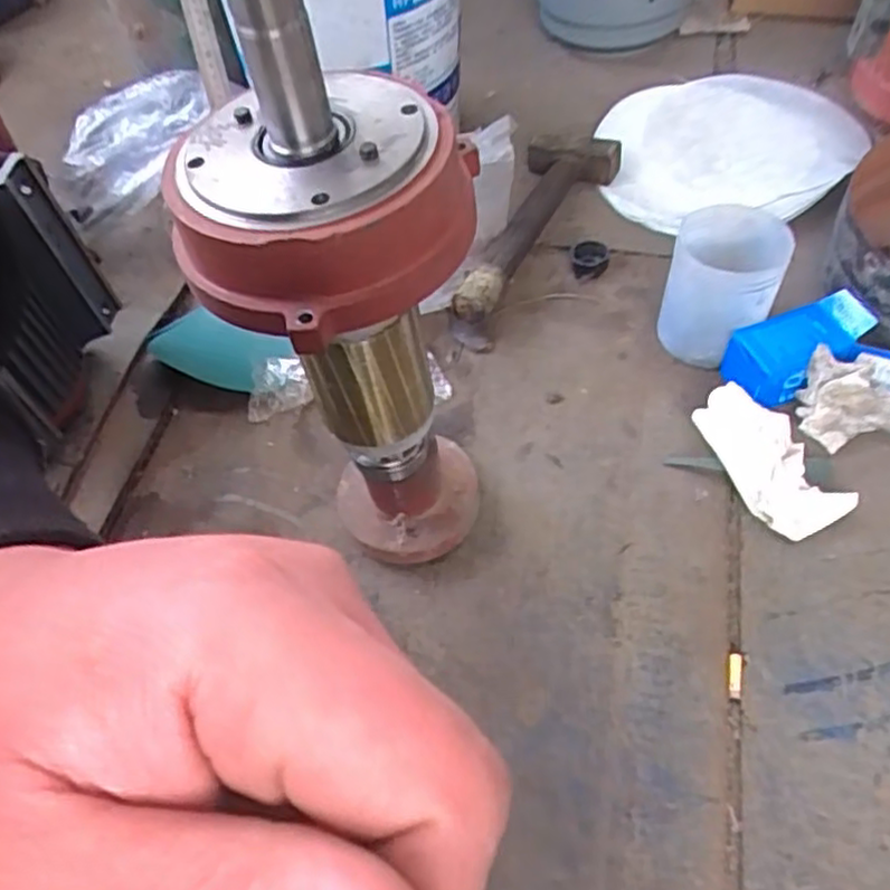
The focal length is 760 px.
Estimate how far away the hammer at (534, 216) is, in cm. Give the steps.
Opposite edges: (618, 140), (456, 319)
Real size across the view ≈ 26.2 cm
Apparent size = √((618 − 456)² + (319 − 140)²) = 241 px
Distance from the camera = focal length × real size ÷ apparent size = 760 × 26.2 ÷ 241 = 82.6 cm
